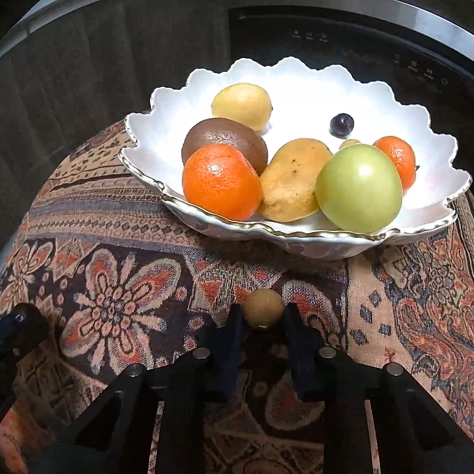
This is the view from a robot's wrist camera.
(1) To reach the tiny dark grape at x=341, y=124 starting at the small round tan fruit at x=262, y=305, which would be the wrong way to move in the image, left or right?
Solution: Left
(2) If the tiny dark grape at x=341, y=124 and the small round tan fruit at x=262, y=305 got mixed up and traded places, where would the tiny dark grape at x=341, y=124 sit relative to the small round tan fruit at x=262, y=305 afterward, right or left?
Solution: Left
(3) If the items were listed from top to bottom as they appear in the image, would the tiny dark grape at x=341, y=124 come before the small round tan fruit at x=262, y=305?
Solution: Yes
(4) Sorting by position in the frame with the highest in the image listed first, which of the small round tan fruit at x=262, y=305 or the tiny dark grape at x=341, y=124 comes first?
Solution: The tiny dark grape
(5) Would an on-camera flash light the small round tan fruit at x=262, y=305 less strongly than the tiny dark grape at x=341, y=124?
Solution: No
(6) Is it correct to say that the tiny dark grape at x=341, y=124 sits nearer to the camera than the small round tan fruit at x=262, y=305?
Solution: No
